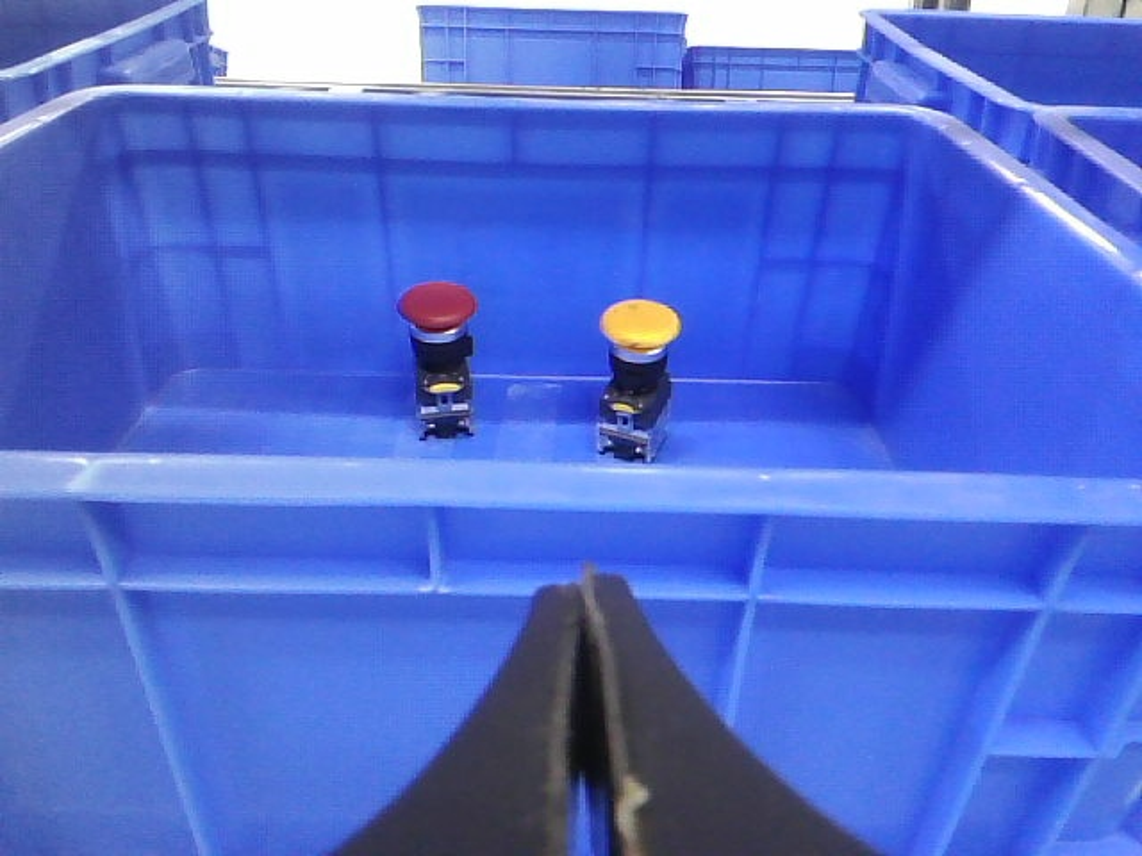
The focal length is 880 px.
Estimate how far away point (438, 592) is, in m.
0.191
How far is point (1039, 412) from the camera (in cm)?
32.6
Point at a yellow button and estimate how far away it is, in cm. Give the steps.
Pixel: (639, 325)
Opposite edges: (600, 327), (680, 327)
Size in the image = 680 - 600 = 80 px
Real size ≈ 3.8 cm
Depth = focal length · real size / size in the image = 880 · 3.8 / 80 = 41.8 cm
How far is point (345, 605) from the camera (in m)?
0.197
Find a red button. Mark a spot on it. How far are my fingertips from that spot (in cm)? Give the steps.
Where the fingertips would meet: at (587, 648), depth ≈ 11.7 cm
Red button: at (438, 305), depth ≈ 43.5 cm
Ahead = object depth - fingertip depth = 43.5 - 11.7 = 31.8 cm
Right of the fingertips ≈ -6.6 cm
Down from the fingertips ≈ -8.2 cm
Total distance = √(ahead² + right² + down²) = √(31.8² + (-6.6)² + (-8.2)²) = 33.5 cm
